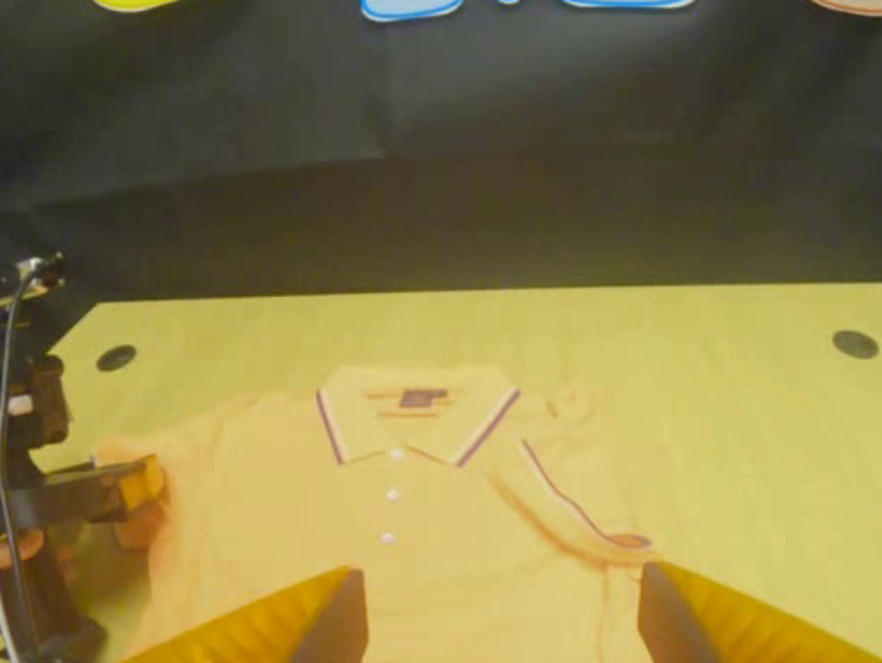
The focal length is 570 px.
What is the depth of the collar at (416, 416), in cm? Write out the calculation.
True span ≈ 15.7 cm
Edge pixels: (322, 416), (502, 416)
Apparent span = 502 − 322 = 180 px
Depth = focal length × true span / apparent span = 570 × 15.7 / 180 = 49.7 cm
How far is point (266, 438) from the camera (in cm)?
45.1
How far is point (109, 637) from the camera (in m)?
0.274
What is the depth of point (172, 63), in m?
0.535
